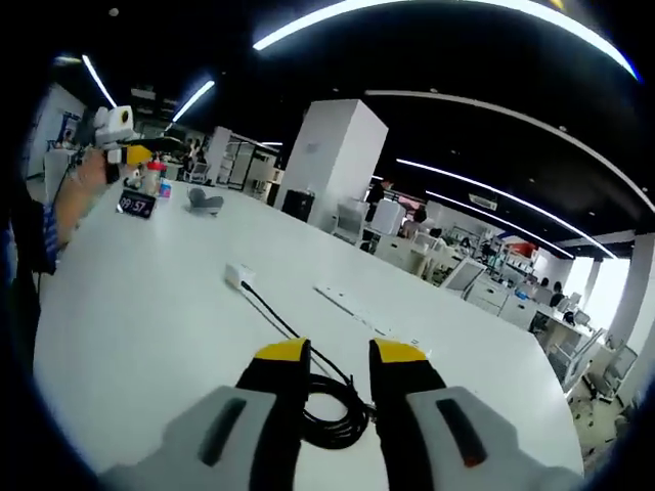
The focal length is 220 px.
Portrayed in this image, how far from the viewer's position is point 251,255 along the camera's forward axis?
55.9 centimetres

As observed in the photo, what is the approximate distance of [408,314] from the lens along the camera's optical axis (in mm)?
529

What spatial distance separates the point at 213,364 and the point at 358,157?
3513mm

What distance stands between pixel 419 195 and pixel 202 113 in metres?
6.916

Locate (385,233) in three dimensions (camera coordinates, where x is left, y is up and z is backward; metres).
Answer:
(-0.554, 0.160, -2.572)

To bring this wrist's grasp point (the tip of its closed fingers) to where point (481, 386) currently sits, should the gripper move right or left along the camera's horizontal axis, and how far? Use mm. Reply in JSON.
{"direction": "right", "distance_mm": 256}

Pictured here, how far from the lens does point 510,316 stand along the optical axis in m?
1.601

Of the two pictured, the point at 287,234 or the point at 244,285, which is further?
the point at 287,234

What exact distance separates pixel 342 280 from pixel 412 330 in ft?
0.819

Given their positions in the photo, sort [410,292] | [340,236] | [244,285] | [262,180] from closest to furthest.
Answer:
[244,285]
[410,292]
[340,236]
[262,180]

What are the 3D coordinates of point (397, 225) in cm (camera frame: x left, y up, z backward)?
(-72.6, 26.8, -263.0)

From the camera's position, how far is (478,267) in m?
1.483

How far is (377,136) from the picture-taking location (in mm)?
3434

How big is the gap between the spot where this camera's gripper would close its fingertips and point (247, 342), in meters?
0.201

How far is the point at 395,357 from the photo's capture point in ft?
0.294

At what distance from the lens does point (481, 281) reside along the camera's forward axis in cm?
183.4

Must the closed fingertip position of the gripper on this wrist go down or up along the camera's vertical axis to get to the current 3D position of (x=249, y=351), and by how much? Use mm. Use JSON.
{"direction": "down", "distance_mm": 80}

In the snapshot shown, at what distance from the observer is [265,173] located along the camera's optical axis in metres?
5.658

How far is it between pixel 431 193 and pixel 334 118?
333.9cm

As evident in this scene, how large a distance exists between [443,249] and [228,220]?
3.758 metres

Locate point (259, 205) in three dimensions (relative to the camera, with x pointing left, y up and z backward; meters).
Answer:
(0.584, 0.306, -1.484)

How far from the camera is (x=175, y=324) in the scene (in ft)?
0.703

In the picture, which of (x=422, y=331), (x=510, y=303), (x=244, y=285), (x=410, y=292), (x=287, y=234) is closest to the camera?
(x=244, y=285)

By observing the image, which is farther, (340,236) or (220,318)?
(340,236)

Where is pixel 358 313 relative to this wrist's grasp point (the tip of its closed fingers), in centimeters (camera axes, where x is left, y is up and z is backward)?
(-3.0, -8.8, -32.3)

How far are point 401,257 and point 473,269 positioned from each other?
1.004 m
